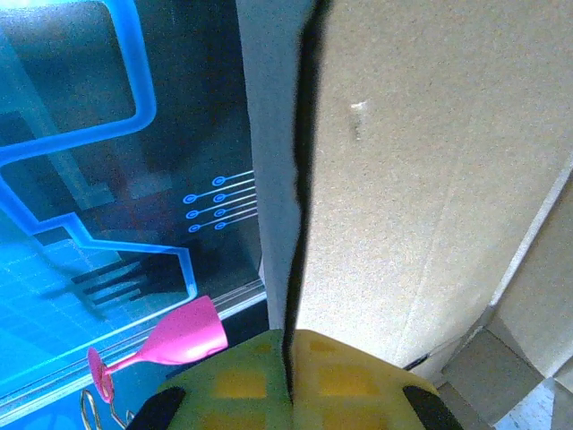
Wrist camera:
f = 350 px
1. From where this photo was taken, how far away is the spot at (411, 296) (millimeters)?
I'd estimate 159 millimeters.
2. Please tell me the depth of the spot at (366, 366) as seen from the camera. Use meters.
Looks like 0.072 meters.
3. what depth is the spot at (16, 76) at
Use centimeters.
It's roughly 23.5 centimeters from the lens.
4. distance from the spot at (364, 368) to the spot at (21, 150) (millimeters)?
Approximately 321 millimeters.
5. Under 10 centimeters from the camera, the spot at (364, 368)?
yep
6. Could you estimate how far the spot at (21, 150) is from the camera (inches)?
Looks like 11.0 inches.
